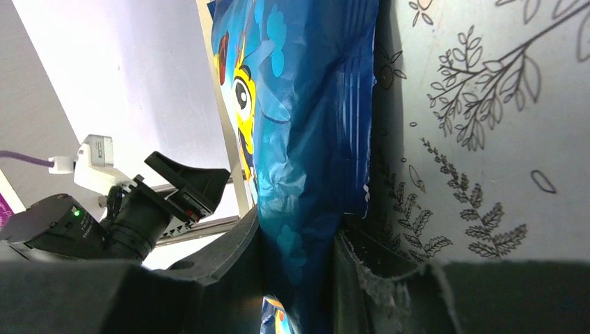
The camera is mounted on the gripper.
| point (18, 259) depth from viewpoint (mm) | 266 |
| sensor-to-point (230, 265) distance (mm) | 72 |
| sensor-to-point (447, 53) distance (mm) | 69 |
